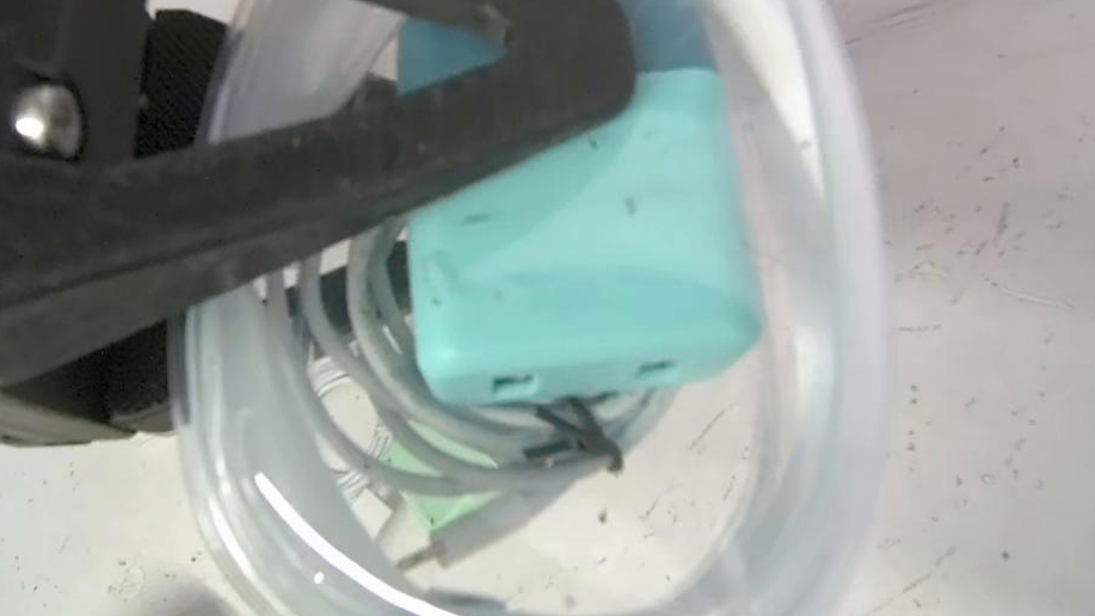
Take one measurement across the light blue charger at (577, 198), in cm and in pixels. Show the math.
True size ≈ 4.0 cm
Endpoints: (408, 227), (736, 172)
Size in pixels = √((736 - 408)² + (227 - 172)²) = 333 px
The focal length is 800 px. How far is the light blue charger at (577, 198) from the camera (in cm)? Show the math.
Depth = focal length × true size / size in pixels = 800 × 4.0 / 333 = 9.6 cm
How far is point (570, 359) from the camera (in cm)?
9.3
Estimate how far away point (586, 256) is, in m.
0.095
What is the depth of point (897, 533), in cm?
23.4
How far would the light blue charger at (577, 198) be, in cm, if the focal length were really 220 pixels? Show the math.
Depth = focal length × true size / size in pixels = 220 × 4.0 / 333 = 2.6 cm
